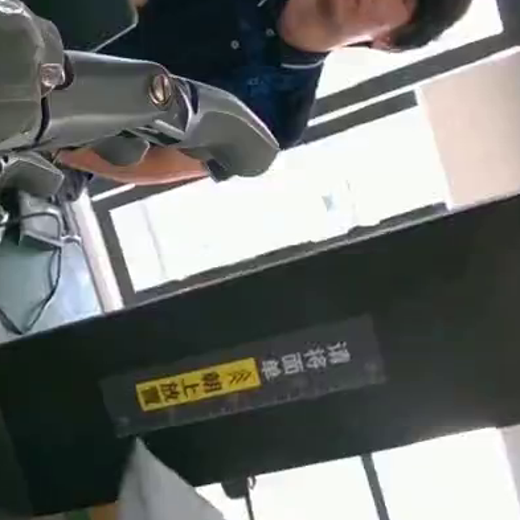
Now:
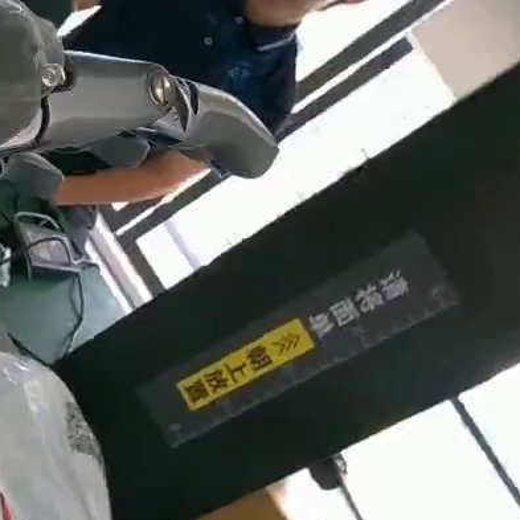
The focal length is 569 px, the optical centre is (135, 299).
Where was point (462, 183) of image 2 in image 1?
[416, 286]
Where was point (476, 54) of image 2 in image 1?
[471, 130]
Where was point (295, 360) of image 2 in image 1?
[241, 392]
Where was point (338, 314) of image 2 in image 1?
[286, 363]
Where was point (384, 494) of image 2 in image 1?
[274, 505]
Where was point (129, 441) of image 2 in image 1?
[80, 422]
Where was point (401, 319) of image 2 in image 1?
[337, 382]
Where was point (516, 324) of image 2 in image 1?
[424, 411]
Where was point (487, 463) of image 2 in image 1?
[372, 499]
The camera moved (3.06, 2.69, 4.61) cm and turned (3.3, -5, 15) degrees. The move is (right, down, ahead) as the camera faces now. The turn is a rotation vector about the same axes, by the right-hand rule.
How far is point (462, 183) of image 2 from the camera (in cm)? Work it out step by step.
Same point in image 1: (416, 286)
Lens distortion: small
Corrected for the turn = (416, 286) rotated by (-3.3, 5, -15) degrees = (470, 236)
Parallax in y = 236 - 183 = 53 px
Pixels from centre = 236 - 299 = -63 px
Depth = (focal length × move down - pixels from centre × move ahead) / parallax = (569 × 2.69 - (-63) × 4.61) / 53 = (1530.61 - (-290.43)) / 53 = 1821.04 / 53 = 34.4 cm
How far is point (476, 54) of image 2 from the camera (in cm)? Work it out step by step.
Same point in image 1: (471, 130)
Lens distortion: too large to triangulate
Depth by eye ≈ 200.1 cm
